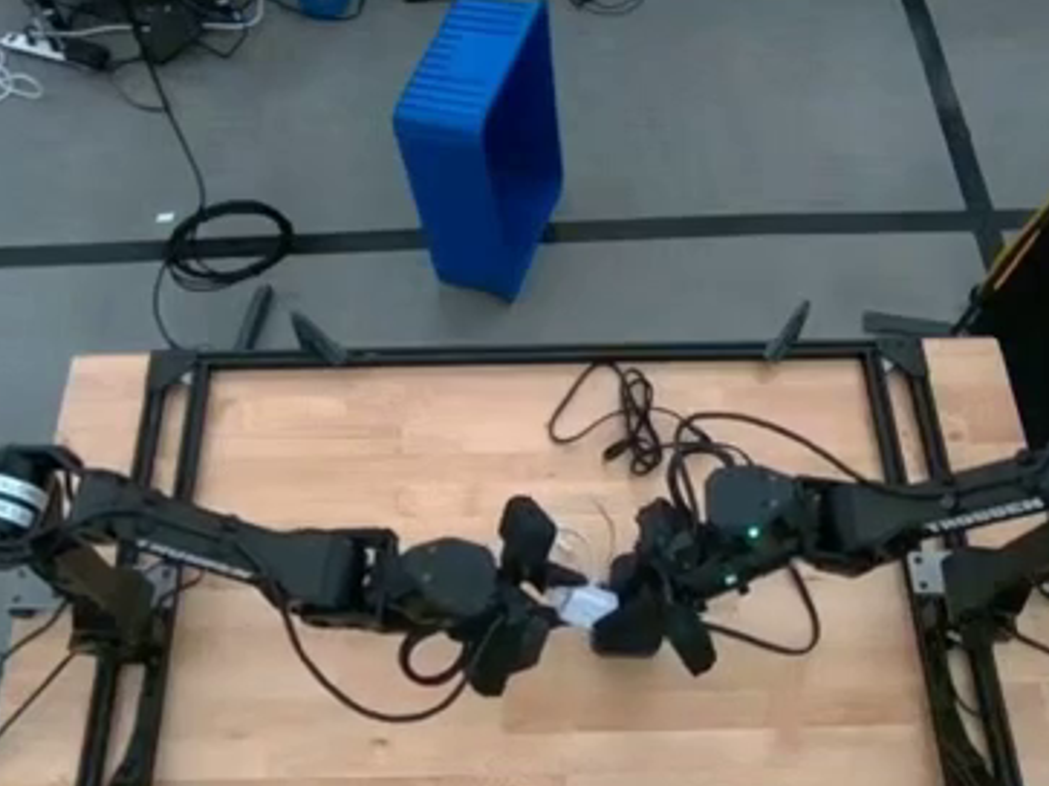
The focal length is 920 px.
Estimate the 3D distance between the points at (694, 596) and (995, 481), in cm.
26.9
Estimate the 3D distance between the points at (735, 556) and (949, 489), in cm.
18.5
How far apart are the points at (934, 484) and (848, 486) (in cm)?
7.1
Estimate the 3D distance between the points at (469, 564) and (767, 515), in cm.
24.5
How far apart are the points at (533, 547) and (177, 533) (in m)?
0.288
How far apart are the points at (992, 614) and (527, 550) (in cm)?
47.5
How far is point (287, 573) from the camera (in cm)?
72.7
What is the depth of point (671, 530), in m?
0.796
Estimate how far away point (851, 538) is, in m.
0.782
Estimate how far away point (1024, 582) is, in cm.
86.6
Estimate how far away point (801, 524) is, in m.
0.790
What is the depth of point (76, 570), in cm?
80.0
